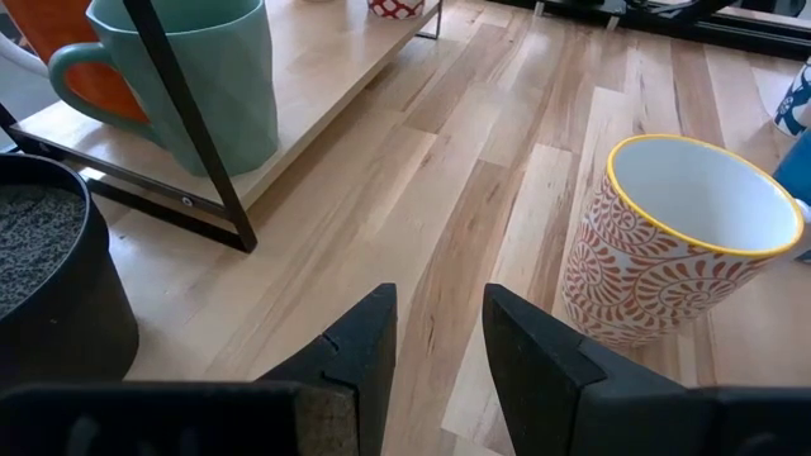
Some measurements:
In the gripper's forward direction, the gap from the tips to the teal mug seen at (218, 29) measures 13.1 centimetres.
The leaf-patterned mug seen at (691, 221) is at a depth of 23.4 centimetres.
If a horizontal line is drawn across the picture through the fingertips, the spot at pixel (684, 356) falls below it.
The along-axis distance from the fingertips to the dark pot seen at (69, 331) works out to 5.5 centimetres.
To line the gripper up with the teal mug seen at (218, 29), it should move 10.6 centimetres left and 8.1 centimetres up.
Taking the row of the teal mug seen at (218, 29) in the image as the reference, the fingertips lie below it.
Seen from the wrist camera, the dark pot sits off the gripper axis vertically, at 4.6 centimetres down.
